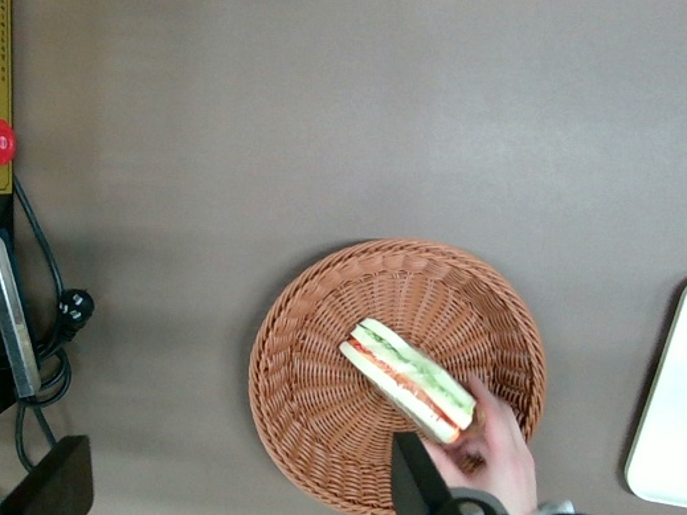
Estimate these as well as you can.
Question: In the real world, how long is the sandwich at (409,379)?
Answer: 142 mm

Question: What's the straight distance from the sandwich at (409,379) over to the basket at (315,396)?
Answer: 122 mm

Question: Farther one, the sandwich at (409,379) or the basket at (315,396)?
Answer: the basket

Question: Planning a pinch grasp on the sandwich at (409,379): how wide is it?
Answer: 56 mm

